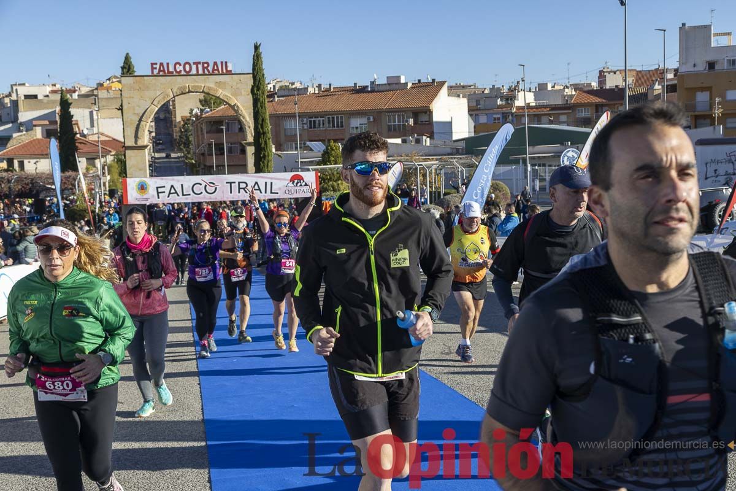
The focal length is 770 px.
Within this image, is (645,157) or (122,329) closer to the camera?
(645,157)

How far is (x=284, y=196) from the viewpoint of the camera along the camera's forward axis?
20.5 m

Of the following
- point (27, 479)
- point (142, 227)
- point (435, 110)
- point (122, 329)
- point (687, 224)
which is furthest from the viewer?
point (435, 110)

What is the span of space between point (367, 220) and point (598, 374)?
2505mm

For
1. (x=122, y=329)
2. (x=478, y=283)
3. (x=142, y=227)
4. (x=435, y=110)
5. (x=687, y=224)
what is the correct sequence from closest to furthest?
(x=687, y=224), (x=122, y=329), (x=142, y=227), (x=478, y=283), (x=435, y=110)

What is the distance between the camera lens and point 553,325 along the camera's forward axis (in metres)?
2.01

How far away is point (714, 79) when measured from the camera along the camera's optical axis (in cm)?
6769

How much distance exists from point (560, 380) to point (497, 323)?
1006 centimetres

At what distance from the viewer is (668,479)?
2.04m

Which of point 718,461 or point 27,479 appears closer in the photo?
point 718,461

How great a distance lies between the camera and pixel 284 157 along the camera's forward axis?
6750 cm

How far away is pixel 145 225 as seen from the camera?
24.7 feet

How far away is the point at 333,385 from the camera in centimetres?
429

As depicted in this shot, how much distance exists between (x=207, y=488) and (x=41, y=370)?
165cm

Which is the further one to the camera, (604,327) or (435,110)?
(435,110)

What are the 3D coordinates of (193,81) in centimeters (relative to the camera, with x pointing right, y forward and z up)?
(-1016, 4481, 952)

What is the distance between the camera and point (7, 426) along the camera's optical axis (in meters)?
7.41

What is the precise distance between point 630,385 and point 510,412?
326 millimetres

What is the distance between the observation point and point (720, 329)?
201 cm

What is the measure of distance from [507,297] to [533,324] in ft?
11.7

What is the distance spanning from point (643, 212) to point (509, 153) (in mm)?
49091

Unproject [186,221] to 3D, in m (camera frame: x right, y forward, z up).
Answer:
(-6.90, 29.19, 0.92)

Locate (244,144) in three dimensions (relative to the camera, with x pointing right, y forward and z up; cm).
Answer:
(-747, 4650, 610)
